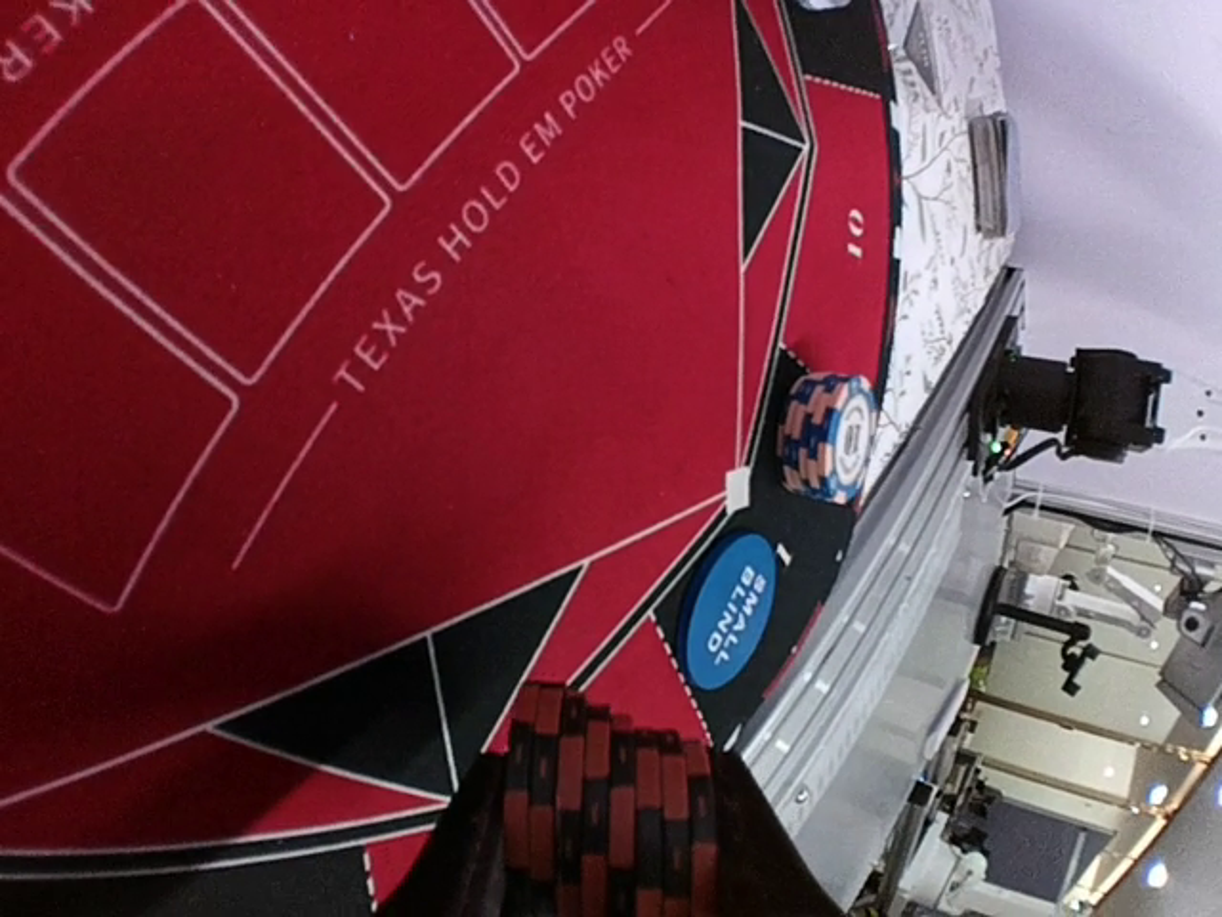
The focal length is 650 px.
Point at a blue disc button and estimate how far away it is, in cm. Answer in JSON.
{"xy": [728, 606], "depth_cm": 18.1}
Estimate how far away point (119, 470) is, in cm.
6.8
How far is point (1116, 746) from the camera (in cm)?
299.0
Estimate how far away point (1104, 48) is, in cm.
42.2
